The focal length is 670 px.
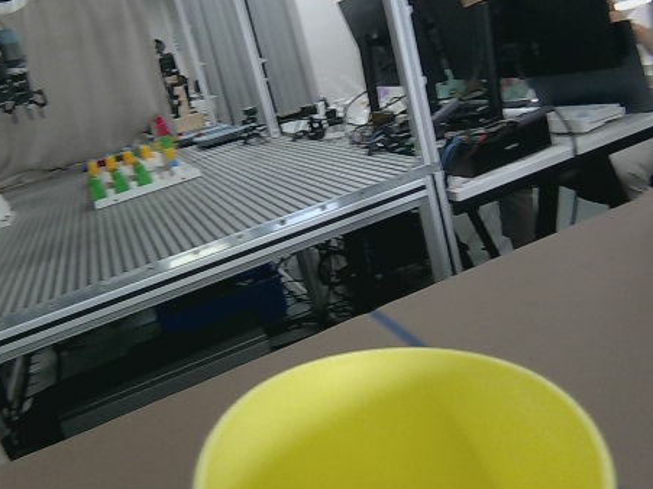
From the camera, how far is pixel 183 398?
1.893ft

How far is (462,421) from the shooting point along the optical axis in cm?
14.6

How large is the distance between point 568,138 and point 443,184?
30.3 centimetres

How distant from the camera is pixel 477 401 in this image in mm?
144

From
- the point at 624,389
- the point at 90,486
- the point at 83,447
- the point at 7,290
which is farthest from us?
the point at 7,290

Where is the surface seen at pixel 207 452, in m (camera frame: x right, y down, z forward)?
(-0.022, 0.038, 0.126)

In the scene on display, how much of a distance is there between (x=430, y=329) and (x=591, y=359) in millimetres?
146

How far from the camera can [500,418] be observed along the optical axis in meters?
0.14

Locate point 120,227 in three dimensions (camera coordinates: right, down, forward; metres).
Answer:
(-0.452, -0.038, 1.504)

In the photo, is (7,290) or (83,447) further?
(7,290)

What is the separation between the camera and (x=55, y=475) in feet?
1.69

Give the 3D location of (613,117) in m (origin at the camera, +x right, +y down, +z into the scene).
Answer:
(0.557, -0.246, 1.279)

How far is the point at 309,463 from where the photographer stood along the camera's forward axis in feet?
0.48

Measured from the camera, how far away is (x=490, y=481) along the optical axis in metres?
0.14

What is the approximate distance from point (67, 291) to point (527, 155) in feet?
2.72

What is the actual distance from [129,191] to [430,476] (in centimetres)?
180.9

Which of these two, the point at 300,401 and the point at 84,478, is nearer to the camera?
the point at 300,401

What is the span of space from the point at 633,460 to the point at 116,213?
151.4 cm

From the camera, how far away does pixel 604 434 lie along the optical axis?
38.5 centimetres

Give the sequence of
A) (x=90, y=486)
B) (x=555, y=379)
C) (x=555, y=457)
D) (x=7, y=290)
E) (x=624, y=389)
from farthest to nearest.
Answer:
1. (x=7, y=290)
2. (x=90, y=486)
3. (x=555, y=379)
4. (x=624, y=389)
5. (x=555, y=457)

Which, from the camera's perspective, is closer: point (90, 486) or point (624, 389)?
point (624, 389)

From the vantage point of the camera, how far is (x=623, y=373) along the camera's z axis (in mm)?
436

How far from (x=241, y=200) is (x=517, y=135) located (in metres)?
0.59
